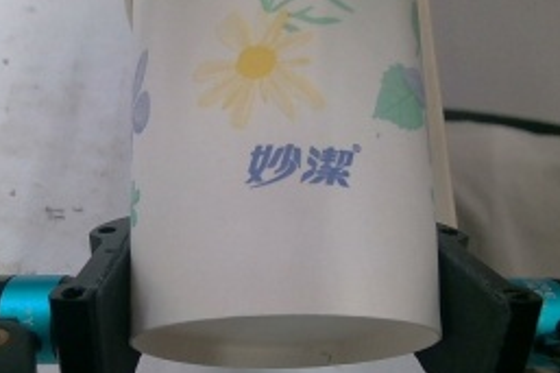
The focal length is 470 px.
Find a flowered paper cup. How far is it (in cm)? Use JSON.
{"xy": [282, 169], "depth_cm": 6.2}
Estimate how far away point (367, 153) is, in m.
0.07
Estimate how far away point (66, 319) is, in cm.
6.5
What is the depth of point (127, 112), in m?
0.21
